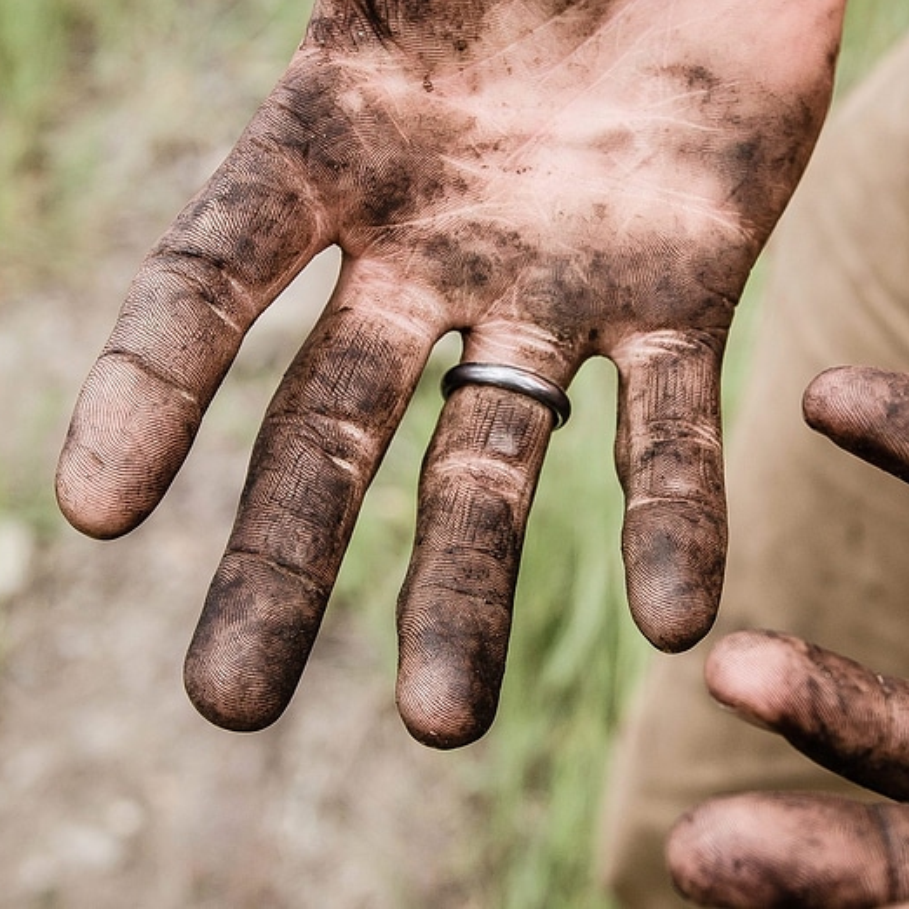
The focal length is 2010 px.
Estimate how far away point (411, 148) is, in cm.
37.1
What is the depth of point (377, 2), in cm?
37.1
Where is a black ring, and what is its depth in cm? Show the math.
Position in the image: (509, 382)
Opposite edges: (448, 371), (566, 401)
Size in pixels = sqrt((566 - 448)^2 + (401 - 371)^2) = 122 px
True size ≈ 2.2 cm
Distance = focal length * true size / size in pixels = 2010 * 2.2 / 122 = 36.2 cm
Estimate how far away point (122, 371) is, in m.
0.33
